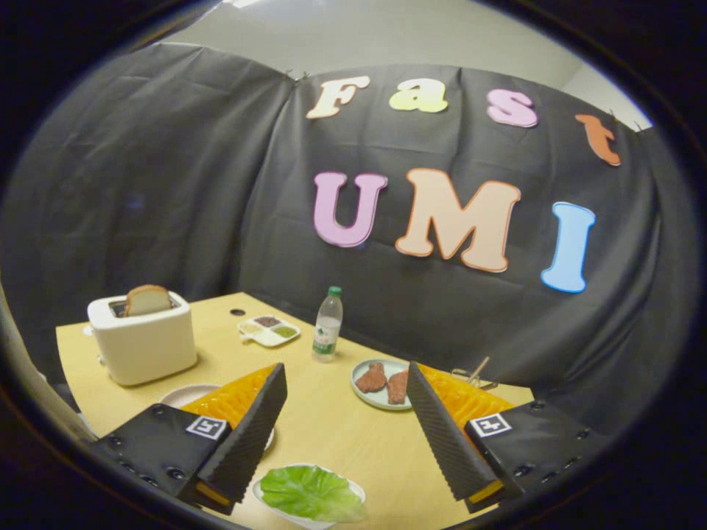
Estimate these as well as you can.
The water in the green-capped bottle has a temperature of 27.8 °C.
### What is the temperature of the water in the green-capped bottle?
The water in the green-capped bottle is at 27.8 °C.

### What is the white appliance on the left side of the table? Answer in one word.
Toaster

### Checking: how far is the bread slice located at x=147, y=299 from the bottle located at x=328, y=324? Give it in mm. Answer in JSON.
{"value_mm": 425}

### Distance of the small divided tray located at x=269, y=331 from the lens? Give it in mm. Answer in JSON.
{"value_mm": 685}

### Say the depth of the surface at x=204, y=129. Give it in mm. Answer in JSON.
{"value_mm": 738}

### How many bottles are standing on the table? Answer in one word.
One

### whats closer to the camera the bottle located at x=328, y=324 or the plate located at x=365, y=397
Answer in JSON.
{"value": "plate"}

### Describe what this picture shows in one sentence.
A two-fingered gripper reaches over a light wooden table set with a toaster holding bread, a bottle, a divided dish, a plate of meat and some lettuce, with colorful letters spelling "Fast UMI" on a black curtain behind.

